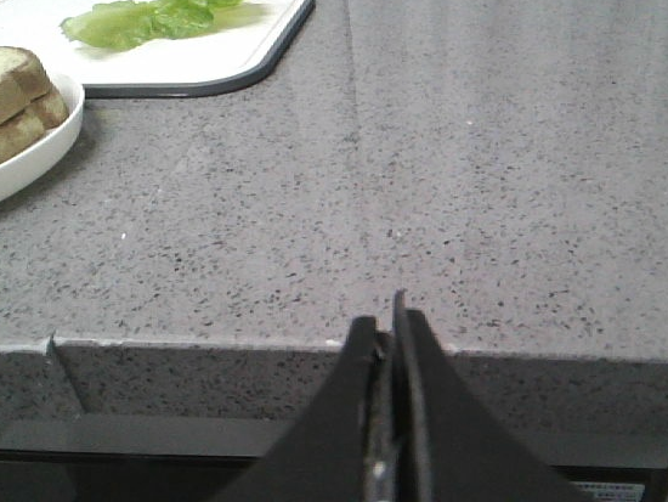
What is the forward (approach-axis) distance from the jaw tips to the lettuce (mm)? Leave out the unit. 380
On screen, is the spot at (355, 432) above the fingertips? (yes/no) no
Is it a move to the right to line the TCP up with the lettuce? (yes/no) no
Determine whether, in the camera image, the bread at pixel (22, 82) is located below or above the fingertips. above
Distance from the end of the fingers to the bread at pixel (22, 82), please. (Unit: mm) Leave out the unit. 289
